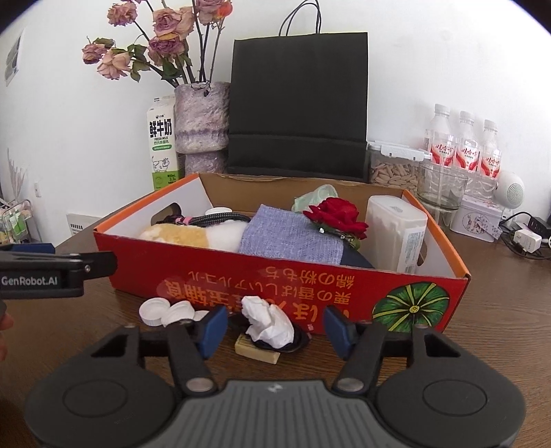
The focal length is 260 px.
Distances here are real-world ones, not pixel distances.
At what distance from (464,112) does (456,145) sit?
3.08 inches

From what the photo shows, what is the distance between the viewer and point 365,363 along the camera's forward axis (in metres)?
0.065

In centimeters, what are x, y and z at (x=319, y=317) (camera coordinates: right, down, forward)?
(3.2, 5.2, 18.5)

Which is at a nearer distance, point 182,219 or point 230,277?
point 230,277

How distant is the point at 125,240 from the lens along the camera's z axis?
0.635 feet

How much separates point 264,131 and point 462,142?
393 millimetres

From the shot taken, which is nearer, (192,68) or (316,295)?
(316,295)

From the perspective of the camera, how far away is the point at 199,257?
18.1 centimetres

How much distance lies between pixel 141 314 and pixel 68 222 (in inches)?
46.78

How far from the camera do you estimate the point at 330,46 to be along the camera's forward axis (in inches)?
12.79

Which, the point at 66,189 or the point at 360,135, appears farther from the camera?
the point at 66,189

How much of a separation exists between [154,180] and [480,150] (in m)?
0.735

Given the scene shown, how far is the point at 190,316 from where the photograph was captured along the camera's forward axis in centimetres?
19.4

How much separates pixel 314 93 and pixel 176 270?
0.363 meters

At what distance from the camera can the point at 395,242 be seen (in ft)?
0.702

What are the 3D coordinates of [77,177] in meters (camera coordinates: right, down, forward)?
(-0.825, -0.297, 0.797)

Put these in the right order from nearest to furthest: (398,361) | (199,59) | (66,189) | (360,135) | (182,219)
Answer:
(398,361)
(182,219)
(360,135)
(199,59)
(66,189)

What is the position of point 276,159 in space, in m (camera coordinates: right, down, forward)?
(0.000, -0.163, 0.450)

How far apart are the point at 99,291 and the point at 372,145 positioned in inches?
17.74

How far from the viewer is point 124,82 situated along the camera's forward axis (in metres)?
0.558

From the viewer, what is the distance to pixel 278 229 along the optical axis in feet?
0.859

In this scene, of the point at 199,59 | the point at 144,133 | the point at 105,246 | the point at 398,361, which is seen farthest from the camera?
the point at 144,133

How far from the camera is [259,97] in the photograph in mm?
406
